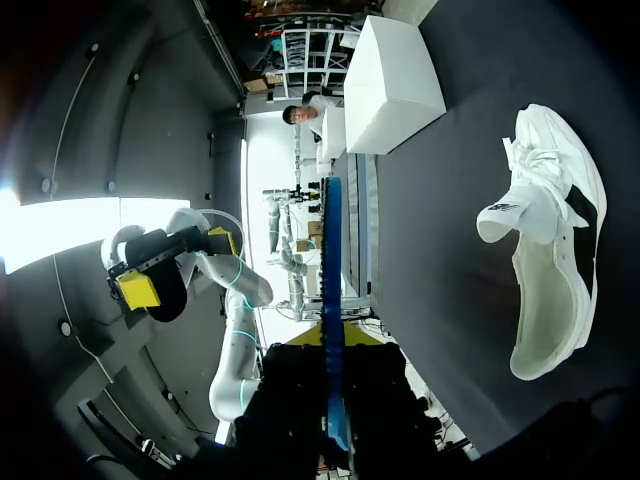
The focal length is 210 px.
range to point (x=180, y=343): 2.704 m
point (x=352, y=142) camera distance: 0.587 m
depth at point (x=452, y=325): 0.381 m
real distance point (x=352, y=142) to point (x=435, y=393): 0.755 m
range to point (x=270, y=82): 3.367 m
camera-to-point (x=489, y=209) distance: 0.123 m
